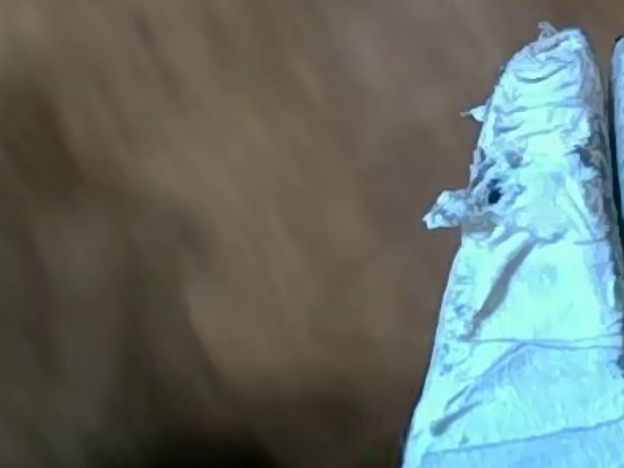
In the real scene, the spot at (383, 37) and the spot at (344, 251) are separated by 11 cm, point to point.
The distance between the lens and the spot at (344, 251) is 50 cm.
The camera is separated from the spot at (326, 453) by 57 cm.
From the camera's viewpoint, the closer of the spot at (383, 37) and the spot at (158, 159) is the spot at (383, 37).
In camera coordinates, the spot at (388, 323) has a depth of 51 cm.
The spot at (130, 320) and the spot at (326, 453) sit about 13 cm from each other.
